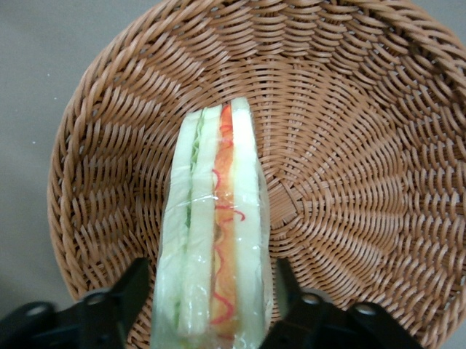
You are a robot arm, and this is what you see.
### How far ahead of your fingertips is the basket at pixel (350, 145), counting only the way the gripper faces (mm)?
58 millimeters

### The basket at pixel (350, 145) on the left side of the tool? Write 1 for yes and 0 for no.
0

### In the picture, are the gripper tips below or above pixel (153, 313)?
above

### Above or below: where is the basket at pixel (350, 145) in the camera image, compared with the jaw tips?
above

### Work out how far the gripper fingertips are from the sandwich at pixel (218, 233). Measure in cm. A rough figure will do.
4 centimeters

